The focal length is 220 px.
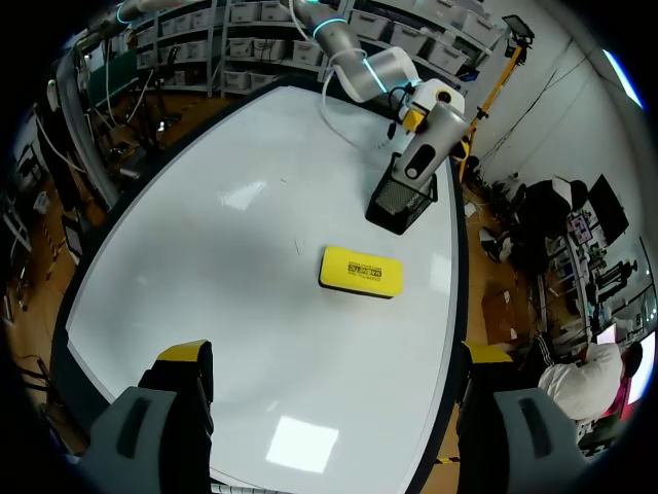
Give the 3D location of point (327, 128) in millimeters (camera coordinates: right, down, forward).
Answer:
(-16, -295, 459)

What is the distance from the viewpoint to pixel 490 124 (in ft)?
5.174

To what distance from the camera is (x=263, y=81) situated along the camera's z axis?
160.3 centimetres

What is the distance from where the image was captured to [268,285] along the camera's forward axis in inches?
10.24

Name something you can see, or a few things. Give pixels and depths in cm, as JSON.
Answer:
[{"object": "eraser", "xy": [360, 272], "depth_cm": 27.5}]

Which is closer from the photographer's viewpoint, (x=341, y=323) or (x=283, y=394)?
(x=283, y=394)

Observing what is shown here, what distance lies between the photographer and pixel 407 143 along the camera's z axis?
524 millimetres

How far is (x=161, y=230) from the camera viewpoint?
251 mm

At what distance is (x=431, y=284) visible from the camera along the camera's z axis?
0.320m

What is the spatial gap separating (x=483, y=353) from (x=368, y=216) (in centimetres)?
29.7

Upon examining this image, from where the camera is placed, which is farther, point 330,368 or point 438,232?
point 438,232

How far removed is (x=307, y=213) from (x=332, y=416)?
0.283 metres

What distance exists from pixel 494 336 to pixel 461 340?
1.304 metres

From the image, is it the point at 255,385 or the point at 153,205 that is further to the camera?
the point at 153,205

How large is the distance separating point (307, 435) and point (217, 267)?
0.782 feet

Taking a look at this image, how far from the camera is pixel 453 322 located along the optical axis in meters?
0.298

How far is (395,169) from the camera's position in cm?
27.8

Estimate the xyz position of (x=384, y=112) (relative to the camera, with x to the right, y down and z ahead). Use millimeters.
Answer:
(159, -443, 578)
